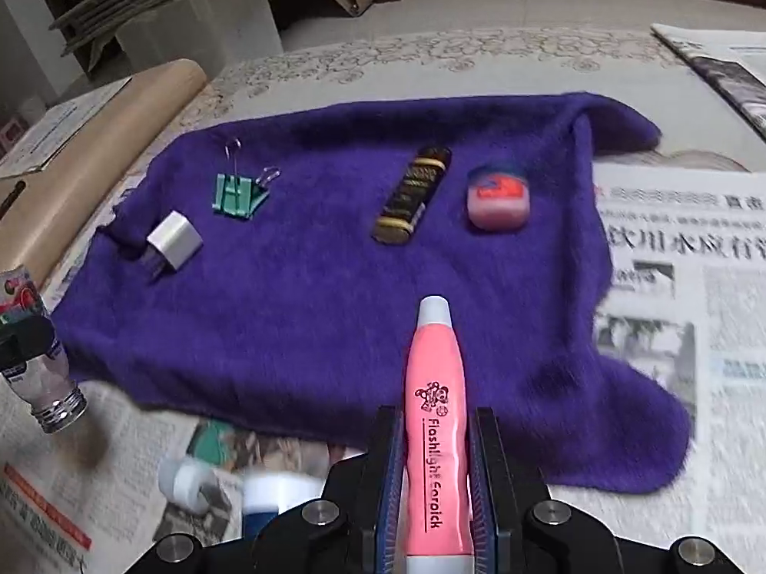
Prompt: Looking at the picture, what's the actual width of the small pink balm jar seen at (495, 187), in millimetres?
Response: 33 mm

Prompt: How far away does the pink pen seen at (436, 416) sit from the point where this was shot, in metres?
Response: I'd say 0.111 m.

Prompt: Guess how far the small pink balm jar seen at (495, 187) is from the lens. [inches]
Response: 9.7 in from the camera.

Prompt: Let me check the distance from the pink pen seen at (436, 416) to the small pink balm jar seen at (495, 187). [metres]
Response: Looks like 0.165 m.

